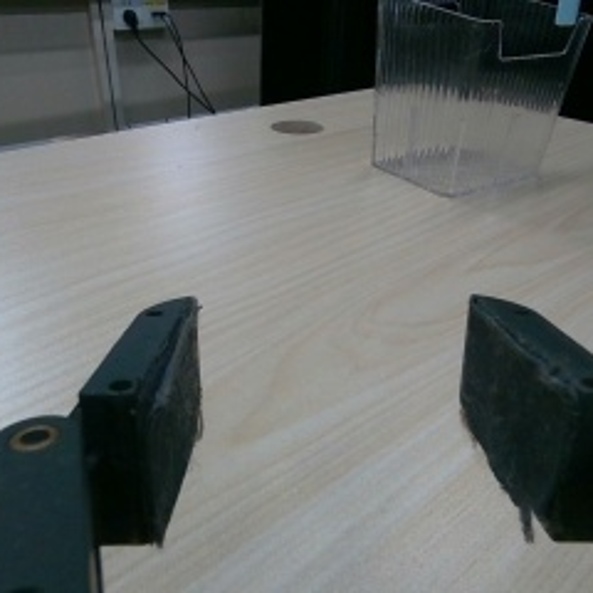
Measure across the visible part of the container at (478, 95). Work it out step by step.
Actual span ≈ 12.2 cm
Edges: (374, 98), (562, 98)
Span in the image = 562 - 374 = 188 px
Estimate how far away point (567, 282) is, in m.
0.26
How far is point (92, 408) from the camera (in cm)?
6.9
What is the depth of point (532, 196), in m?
0.36
